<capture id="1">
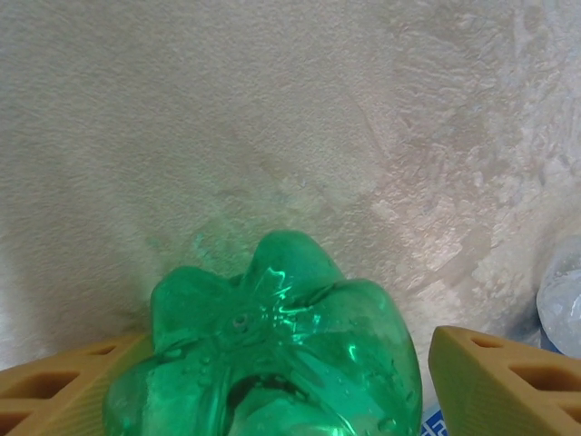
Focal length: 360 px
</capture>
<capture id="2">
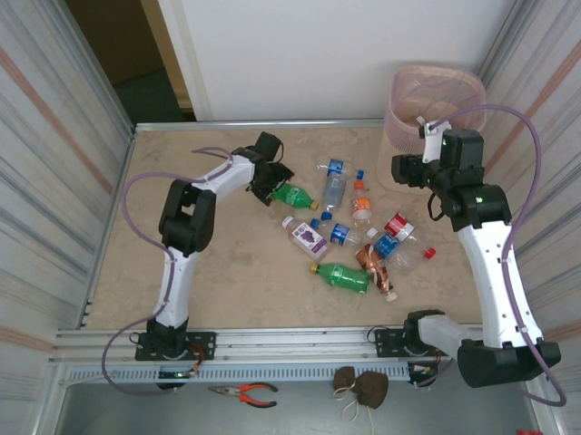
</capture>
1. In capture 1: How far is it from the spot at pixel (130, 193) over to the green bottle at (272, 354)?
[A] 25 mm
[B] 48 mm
B
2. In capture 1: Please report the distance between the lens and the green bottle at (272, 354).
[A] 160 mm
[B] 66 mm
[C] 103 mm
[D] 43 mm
B
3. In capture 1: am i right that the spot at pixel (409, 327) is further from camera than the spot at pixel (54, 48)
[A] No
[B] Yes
B
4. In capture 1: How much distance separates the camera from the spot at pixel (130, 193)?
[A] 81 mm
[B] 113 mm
A
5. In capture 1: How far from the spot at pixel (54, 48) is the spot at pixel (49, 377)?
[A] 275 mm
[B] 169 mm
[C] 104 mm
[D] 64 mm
D
